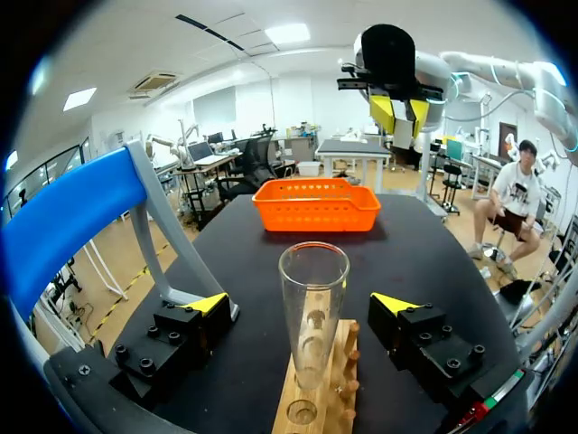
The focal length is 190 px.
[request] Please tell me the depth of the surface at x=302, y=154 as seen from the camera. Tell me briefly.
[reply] 362.3 cm, roughly.
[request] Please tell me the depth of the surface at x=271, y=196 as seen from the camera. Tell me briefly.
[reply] 53.8 cm, roughly.
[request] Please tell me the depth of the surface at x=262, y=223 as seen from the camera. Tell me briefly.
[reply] 50.9 cm, roughly.
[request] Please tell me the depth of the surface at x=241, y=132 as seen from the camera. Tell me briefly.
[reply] 490.3 cm, roughly.
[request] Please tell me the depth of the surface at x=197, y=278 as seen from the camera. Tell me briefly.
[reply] 21.6 cm, roughly.
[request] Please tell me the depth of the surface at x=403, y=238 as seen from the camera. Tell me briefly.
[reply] 40.3 cm, roughly.
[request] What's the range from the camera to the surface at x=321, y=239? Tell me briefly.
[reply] 43.0 cm, roughly.
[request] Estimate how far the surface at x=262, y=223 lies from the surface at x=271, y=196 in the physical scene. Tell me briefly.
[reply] About 8.5 cm apart.
